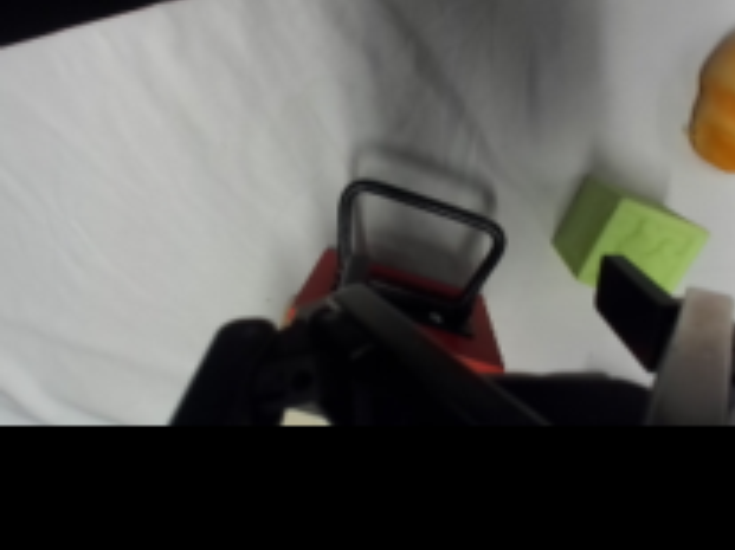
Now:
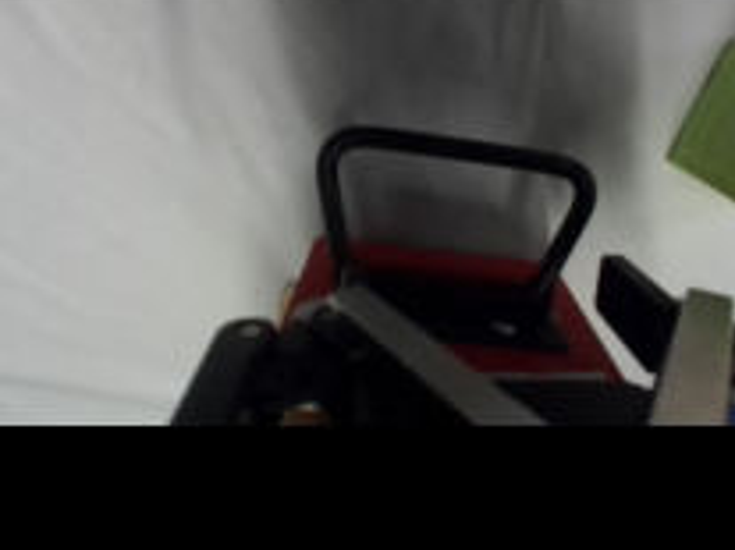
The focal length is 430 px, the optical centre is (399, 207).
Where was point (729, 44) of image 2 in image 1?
[587, 177]
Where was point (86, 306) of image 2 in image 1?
[146, 295]
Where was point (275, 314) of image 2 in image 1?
[278, 317]
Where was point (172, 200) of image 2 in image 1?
[223, 228]
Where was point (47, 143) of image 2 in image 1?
[151, 182]
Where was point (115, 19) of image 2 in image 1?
[214, 115]
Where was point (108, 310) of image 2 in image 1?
[160, 300]
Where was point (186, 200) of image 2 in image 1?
[232, 230]
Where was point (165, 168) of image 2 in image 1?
[223, 207]
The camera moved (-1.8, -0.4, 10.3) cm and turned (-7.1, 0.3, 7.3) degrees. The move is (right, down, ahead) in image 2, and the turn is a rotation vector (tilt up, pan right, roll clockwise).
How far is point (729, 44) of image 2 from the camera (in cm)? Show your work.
In image 1: (587, 177)
Lens distortion: small
With the camera's turn undone = (587, 177) rotated by (7.1, -0.3, -7.3) degrees = (579, 99)
Shift in x = 579 - 729 = -150 px
Pixels from centre = 579 - 399 = 180 px
Depth = (focal length · move right - pixels from centre · move ahead) / shift = (430 · (-1.8) - 180 · 10.3) / (-150) = (-774 - 1854) / (-150) = -2628 / (-150) = 17.5 cm
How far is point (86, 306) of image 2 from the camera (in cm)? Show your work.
In image 1: (146, 295)
Lens distortion: small
With the camera's turn undone = (146, 295) rotated by (7.1, -0.3, -7.3) degrees = (158, 272)
Shift in x = 158 - 86 = 72 px
Pixels from centre = 158 - 399 = -241 px
Depth = (focal length · move right - pixels from centre · move ahead) / shift = (430 · (-1.8) - (-241) · 10.3) / 72 = (-774 - (-2482.3)) / 72 = 1708.3 / 72 = 23.7 cm
